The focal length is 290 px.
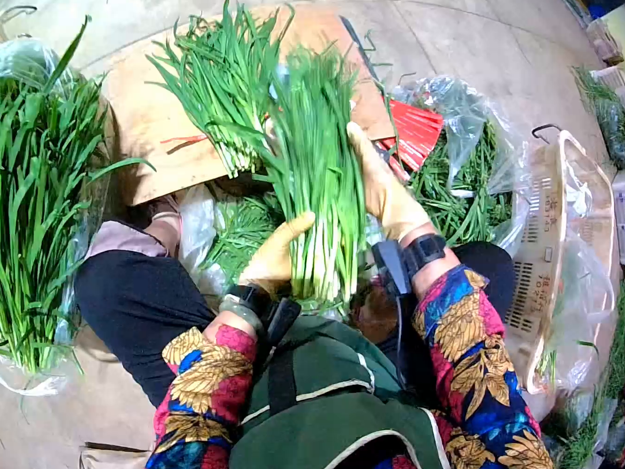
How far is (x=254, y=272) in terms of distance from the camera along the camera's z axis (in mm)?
395

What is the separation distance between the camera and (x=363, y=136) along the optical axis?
39.0 cm

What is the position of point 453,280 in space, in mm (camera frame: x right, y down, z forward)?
(166, 50, 302)

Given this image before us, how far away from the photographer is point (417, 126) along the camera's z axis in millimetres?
583

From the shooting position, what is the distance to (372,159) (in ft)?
1.249

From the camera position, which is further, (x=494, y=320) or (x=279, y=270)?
(x=279, y=270)

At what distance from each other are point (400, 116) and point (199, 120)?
0.430 metres

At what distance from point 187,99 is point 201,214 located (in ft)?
0.857

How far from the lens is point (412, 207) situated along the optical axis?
35.6cm

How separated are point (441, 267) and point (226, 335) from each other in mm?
277

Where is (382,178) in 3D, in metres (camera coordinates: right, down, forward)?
(0.095, -0.076, 0.375)

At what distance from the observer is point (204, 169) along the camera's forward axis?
0.515 metres

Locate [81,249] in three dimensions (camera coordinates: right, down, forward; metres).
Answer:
(-0.315, 0.016, 0.298)

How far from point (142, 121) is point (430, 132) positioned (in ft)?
2.070

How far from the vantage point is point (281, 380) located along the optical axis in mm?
318

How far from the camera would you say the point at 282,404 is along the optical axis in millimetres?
276

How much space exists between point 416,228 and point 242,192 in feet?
1.580

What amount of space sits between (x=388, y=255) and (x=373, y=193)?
96mm

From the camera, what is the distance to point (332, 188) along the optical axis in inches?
15.78
